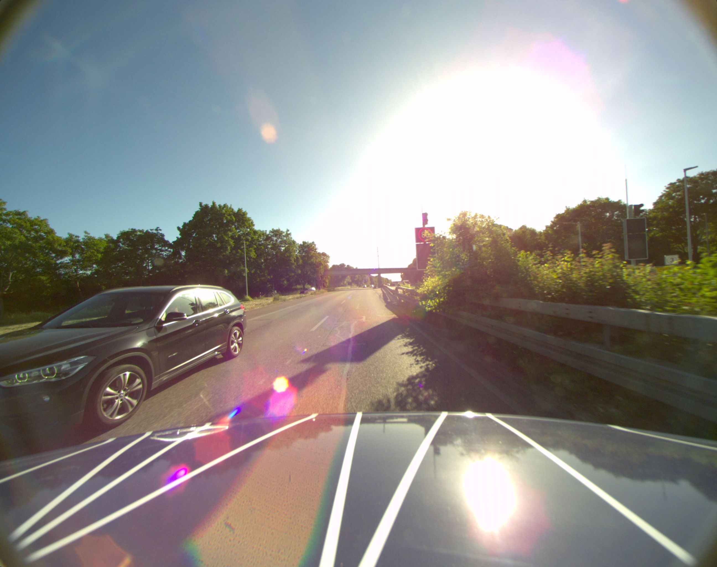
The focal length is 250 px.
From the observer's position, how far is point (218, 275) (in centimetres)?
4448

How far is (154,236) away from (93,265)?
12.8 m

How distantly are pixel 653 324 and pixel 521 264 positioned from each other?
9.14ft

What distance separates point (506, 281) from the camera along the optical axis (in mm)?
5009

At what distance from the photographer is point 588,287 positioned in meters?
3.25

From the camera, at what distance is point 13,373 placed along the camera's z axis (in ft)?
8.34

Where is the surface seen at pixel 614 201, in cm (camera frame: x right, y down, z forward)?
(4969, -1643, 4908)

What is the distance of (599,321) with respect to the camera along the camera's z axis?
10.1ft

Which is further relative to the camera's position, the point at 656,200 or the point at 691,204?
the point at 656,200

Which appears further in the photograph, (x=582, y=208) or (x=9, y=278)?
(x=582, y=208)

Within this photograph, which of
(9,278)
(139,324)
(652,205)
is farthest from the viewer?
(652,205)

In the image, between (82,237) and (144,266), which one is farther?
(82,237)

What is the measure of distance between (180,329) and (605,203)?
70.5 meters

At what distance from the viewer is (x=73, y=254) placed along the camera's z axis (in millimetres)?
35354

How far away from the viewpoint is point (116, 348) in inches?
121

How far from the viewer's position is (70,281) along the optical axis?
37.7 m

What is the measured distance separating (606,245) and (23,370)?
76.0 m

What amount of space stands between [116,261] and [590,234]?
78380mm

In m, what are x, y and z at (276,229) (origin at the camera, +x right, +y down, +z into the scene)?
(-18.27, -12.42, 54.92)

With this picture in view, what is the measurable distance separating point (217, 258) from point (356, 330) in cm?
4089

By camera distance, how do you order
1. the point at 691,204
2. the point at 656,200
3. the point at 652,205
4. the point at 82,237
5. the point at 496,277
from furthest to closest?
1. the point at 656,200
2. the point at 652,205
3. the point at 691,204
4. the point at 82,237
5. the point at 496,277

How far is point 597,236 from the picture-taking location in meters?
51.8

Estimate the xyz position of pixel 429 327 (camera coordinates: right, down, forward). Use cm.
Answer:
(242, 144, 873)
